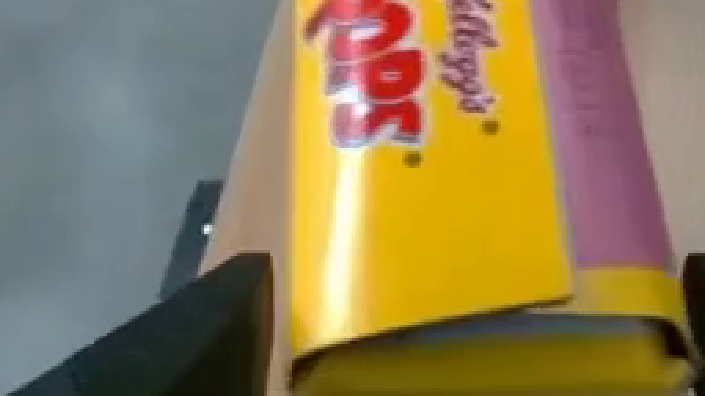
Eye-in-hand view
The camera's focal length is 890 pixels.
[INFO] the spot at 147,26 to the spot at 312,89 straight line (cm): 154.5
[INFO] the spot at 340,298 z-depth (cm): 8.5
[INFO] the spot at 632,155 vs the spot at 216,64 farther: spot at 216,64
[INFO] sensor-to-spot at 240,345 distance (cm): 9.1
[INFO] d(the spot at 240,345, the spot at 340,298) (cm): 1.3
